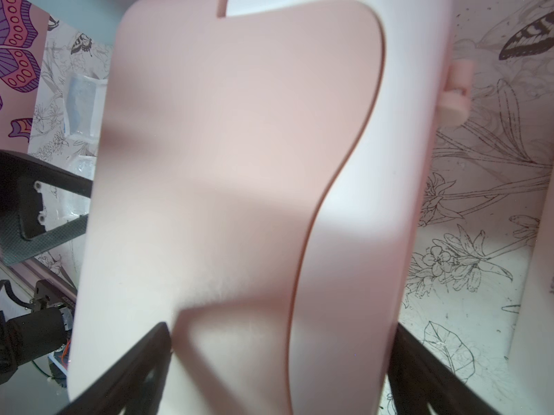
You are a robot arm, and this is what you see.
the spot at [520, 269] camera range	17 centimetres
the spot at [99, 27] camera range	30 centimetres
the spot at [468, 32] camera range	19 centimetres
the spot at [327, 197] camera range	7 centimetres
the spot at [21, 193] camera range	14 centimetres
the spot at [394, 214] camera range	7 centimetres
